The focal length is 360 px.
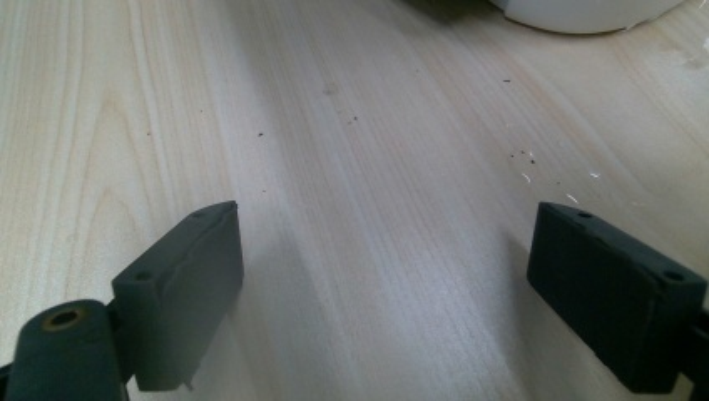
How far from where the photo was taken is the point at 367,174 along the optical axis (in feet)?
0.386

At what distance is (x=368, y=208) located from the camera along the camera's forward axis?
11.2 centimetres

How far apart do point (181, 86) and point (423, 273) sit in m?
0.112

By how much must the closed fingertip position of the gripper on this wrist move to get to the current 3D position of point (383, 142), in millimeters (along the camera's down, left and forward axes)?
(-26, -1, 11)

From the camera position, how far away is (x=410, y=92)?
0.135 m

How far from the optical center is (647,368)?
6.2 centimetres

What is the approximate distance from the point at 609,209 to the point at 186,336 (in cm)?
12.0

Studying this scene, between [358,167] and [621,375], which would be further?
[358,167]

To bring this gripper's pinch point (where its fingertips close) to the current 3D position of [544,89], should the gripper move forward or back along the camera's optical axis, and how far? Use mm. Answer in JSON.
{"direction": "forward", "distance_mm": 23}

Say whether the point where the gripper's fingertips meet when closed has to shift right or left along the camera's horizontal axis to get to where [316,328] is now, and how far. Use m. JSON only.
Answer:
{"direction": "left", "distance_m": 0.018}

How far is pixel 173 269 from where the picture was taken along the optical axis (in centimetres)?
6.1

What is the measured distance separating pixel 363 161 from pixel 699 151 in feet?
0.370

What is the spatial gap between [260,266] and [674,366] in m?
0.091

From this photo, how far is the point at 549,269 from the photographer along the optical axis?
0.268 feet

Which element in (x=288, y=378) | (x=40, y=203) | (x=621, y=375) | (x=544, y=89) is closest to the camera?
(x=621, y=375)

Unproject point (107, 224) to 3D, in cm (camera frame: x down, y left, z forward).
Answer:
(0.8, 7.5, 11.0)

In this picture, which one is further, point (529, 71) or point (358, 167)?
point (529, 71)

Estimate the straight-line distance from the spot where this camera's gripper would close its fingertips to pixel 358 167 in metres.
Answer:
0.020

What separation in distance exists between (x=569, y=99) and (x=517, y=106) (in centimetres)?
2.0

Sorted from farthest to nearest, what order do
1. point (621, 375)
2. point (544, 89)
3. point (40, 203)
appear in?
point (544, 89)
point (40, 203)
point (621, 375)

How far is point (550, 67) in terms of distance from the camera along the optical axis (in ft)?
0.461

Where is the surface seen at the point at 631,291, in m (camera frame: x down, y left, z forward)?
(0.016, -0.048, 0.062)

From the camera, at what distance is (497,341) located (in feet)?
0.305

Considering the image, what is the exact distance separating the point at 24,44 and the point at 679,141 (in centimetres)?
25.3

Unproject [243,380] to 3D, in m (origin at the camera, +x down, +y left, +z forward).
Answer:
(0.044, 0.027, 0.089)

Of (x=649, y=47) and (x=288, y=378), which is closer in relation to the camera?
(x=288, y=378)

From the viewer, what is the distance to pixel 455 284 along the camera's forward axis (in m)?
0.100
